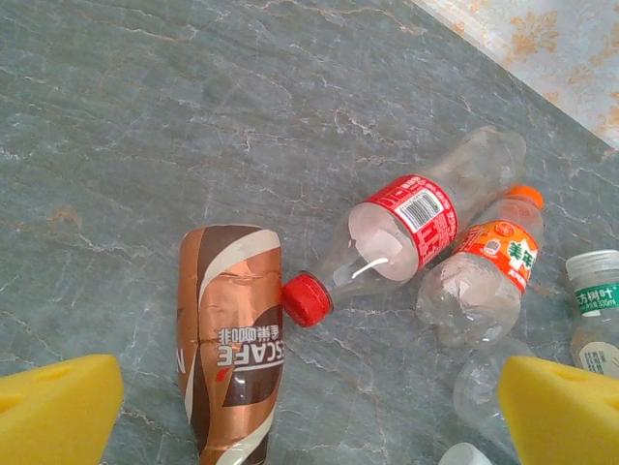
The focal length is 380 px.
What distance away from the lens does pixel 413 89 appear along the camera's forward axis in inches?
15.17

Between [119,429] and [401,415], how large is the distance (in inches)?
6.85

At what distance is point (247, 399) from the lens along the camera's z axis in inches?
7.29

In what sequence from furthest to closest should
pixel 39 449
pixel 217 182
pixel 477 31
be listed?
pixel 477 31
pixel 217 182
pixel 39 449

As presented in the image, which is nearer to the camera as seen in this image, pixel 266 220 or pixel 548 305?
pixel 266 220

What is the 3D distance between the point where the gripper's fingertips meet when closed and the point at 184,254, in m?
0.13

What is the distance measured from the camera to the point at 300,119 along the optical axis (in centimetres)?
32.7

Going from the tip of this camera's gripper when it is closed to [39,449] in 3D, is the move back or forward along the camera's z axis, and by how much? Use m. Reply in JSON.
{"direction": "back", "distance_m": 0.027}

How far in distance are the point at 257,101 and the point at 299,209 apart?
0.10 m

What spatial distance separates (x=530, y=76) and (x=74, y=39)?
48.0 cm

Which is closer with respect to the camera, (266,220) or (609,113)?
(266,220)

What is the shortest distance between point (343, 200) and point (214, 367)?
0.561 feet

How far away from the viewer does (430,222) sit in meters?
0.25

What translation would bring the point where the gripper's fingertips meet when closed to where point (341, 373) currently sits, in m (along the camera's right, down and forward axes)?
(0.024, 0.059, 0.160)

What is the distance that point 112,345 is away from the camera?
0.22 meters

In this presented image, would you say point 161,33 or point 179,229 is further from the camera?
point 161,33

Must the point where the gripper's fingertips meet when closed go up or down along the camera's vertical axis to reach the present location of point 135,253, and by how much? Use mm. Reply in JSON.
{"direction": "up", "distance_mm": 22}

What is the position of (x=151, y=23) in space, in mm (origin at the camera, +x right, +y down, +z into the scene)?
(-130, -177, 319)

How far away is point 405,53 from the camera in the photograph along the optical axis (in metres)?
0.40

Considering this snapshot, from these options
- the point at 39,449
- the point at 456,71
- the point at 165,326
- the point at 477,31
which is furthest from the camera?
the point at 477,31

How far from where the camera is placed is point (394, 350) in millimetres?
270

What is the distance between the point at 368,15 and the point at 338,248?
302 mm

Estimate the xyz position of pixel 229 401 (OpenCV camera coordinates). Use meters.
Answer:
(-0.036, 0.081, 0.183)

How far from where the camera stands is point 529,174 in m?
0.39

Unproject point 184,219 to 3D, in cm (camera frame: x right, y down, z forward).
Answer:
(-8.3, -1.0, 26.2)

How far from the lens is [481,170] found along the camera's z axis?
285mm

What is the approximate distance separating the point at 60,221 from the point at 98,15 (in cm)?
18.4
